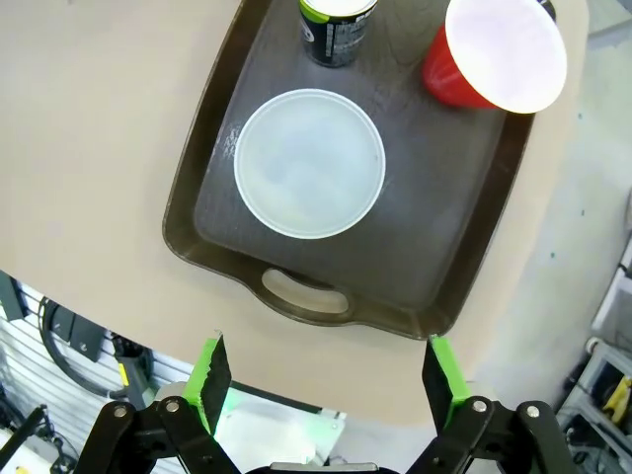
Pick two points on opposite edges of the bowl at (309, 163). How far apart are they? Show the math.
Real span ≈ 11.4 cm
Opposite edges: (233, 164), (385, 164)
Span in pixels = 385 - 233 = 152 px
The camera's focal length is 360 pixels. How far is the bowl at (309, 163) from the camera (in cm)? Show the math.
Distance = focal length * real span / span in pixels = 360 * 11.4 / 152 = 27.0 cm
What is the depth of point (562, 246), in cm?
128.6
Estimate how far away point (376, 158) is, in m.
0.26
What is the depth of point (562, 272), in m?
1.31
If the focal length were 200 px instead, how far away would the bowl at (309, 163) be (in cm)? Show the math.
Distance = focal length * real span / span in pixels = 200 * 11.4 / 152 = 15.0 cm
